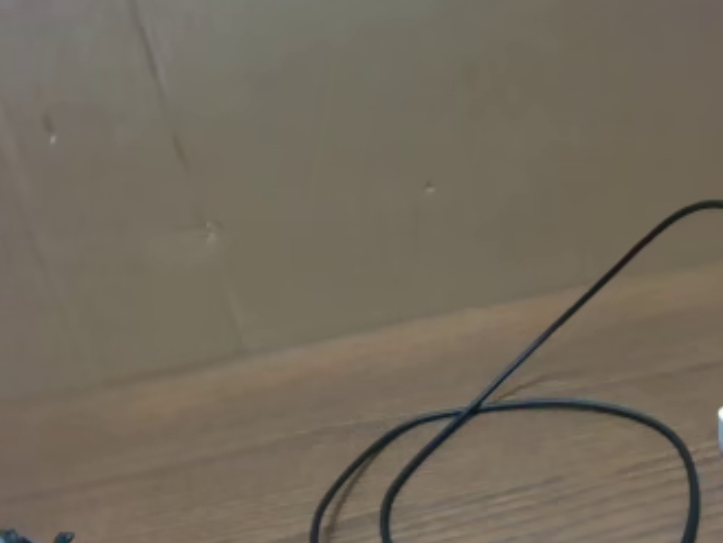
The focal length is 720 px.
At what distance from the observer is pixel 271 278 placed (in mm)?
647

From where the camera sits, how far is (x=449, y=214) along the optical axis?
0.62m

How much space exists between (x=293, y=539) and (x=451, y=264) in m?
0.30

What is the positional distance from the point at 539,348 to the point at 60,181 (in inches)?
16.62

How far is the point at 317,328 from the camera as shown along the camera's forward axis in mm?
659

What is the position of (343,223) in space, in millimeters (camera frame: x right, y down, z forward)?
(-14, -41, 627)

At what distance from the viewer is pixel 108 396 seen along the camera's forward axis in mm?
667

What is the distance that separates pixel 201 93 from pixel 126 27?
0.240ft

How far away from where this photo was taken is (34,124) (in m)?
0.61

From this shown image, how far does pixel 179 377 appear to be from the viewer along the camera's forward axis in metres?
0.67

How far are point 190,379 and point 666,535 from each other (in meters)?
0.45

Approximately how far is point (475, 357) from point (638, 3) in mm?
305

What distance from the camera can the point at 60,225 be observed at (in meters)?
0.64

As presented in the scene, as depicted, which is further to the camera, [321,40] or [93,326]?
[93,326]

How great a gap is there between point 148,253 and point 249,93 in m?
0.17

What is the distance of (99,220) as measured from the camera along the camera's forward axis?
2.089 ft

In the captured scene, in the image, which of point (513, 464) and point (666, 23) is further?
point (666, 23)

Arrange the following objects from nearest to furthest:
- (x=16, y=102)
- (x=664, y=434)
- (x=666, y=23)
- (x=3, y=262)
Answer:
(x=664, y=434), (x=666, y=23), (x=16, y=102), (x=3, y=262)

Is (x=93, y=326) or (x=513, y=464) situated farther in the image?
(x=93, y=326)

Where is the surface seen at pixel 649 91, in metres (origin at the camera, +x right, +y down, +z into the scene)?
(0.236, -0.147, 0.576)

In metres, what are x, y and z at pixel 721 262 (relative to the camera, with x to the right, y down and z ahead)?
(0.311, -0.008, 0.595)

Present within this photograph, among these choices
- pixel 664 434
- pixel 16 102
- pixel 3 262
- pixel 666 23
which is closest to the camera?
pixel 664 434

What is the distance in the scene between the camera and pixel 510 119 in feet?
1.94
